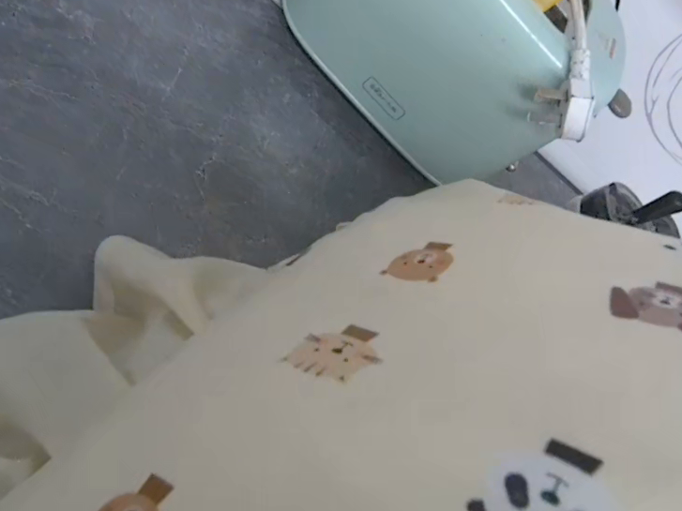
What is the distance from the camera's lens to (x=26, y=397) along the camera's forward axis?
0.291 metres

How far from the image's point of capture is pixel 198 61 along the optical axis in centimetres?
42.8

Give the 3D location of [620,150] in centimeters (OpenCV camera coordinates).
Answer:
(30.2, -11.1, 70.5)

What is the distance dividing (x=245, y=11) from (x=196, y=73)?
0.261 feet

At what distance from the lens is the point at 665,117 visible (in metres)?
0.660

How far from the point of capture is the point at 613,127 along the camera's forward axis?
2.246 feet

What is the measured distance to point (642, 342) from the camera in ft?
0.715

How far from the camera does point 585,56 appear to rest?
40.5 centimetres

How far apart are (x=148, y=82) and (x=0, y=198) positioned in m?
0.123

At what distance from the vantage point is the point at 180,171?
395 millimetres

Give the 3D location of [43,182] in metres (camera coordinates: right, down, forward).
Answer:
(-0.167, -0.039, 0.338)

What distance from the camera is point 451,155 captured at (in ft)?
1.611

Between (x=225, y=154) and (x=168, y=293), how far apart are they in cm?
12.2

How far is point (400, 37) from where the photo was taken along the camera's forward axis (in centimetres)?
43.2

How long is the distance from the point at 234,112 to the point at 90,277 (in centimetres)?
15.5

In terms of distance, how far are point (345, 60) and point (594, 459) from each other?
34.3cm

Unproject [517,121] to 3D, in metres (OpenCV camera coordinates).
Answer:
(0.123, -0.091, 0.449)
